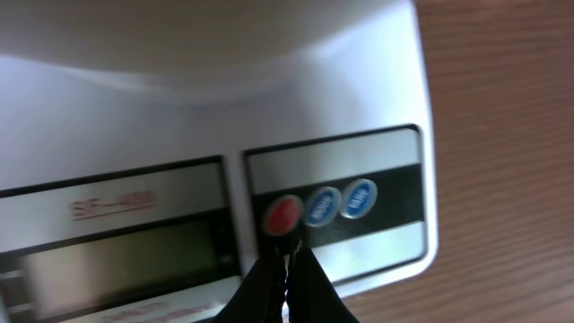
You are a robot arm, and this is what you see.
Q1. So how far away from us is the scale in this picture? No need to be exact.
A1. 4 inches

